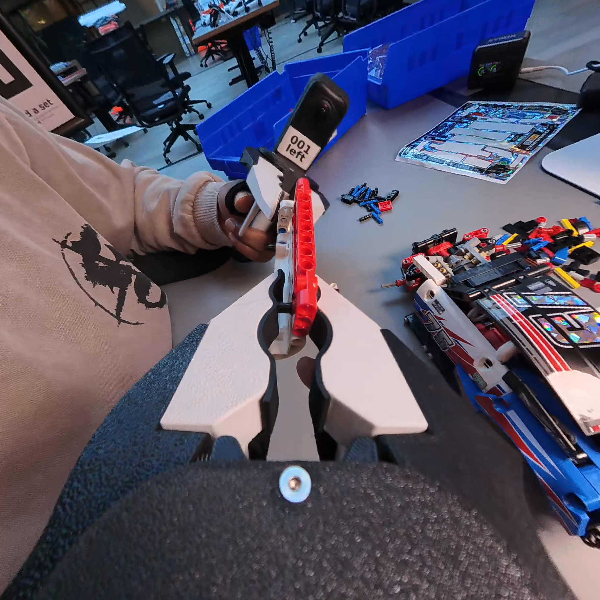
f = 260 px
Input: Tell me the distance between the camera and the long red beam at column 305, row 253. Measure in centimeters. A rough figure will do.
Output: Close to 11 cm.
Input: Tell me the distance between the camera and the surface at column 508, row 41. Measure in centimeters. A rough figure will do.
Output: Close to 43 cm.
Input: Tell me the distance between the camera and the surface at column 468, row 225. Measure in centimeters. A rough figure will do.
Output: Close to 30 cm.
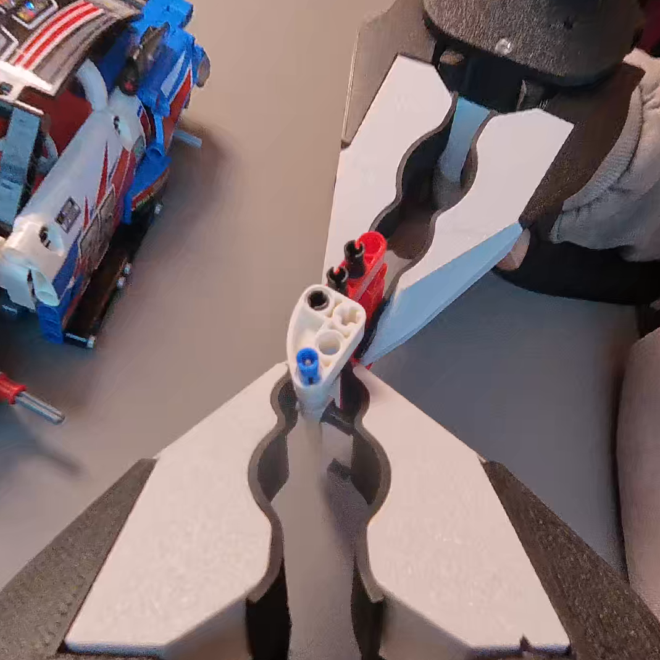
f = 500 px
Input: Tell me the distance between the camera and the red beam at column 367, row 270. Measure in centimeters. A rough figure will do.
Output: Close to 14 cm.
Input: Tell me the distance between the camera and the part-built race car at column 5, row 154. Measure in centimeters. A rough figure will do.
Output: Close to 16 cm.
Input: Tell me the distance between the camera and the surface at column 594, row 234. Measure in centimeters. A rough figure will do.
Output: Close to 32 cm.
